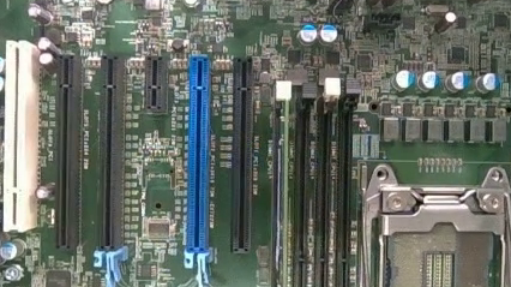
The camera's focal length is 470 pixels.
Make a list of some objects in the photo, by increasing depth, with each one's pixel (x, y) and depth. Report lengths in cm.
- white PCI slot: [22, 81]; 21.0 cm
- black expansion slot: [70, 73]; 21.4 cm
- black expansion slot: [156, 85]; 21.6 cm
- black expansion slot: [242, 69]; 21.7 cm
- blue expansion slot: [197, 219]; 21.8 cm
- blue silver capacitor: [328, 33]; 21.8 cm
- blue silver capacitor: [307, 34]; 21.9 cm
- black expansion slot: [112, 123]; 21.9 cm

